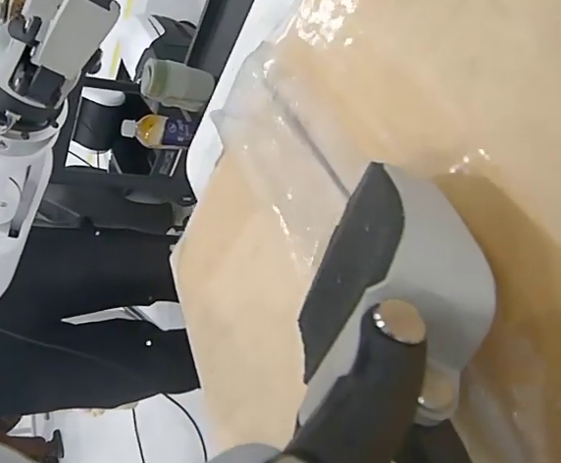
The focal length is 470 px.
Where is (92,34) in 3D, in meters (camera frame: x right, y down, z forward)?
(-0.074, -0.078, 0.175)

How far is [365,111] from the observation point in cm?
14.3

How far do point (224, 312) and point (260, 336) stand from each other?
0.025 meters

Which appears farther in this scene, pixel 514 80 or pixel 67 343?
pixel 67 343

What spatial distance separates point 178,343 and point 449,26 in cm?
87.9

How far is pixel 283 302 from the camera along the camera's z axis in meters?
0.180

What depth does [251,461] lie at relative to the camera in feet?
0.225

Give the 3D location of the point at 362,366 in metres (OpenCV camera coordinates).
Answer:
(0.011, 0.019, 0.078)

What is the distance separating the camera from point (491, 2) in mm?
112

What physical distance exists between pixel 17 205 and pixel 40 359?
1.660 feet

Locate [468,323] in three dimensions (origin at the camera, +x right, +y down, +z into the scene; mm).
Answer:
(28, 14, 86)

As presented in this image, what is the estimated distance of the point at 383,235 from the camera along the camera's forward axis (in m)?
0.092

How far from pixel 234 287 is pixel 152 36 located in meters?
1.302

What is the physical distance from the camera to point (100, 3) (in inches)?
6.45

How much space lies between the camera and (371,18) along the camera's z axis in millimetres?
139

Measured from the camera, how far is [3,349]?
722 mm

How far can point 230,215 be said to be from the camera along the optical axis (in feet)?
0.676

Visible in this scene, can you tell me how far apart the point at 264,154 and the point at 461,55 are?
0.253 ft

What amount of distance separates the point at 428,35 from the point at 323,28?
0.038 m
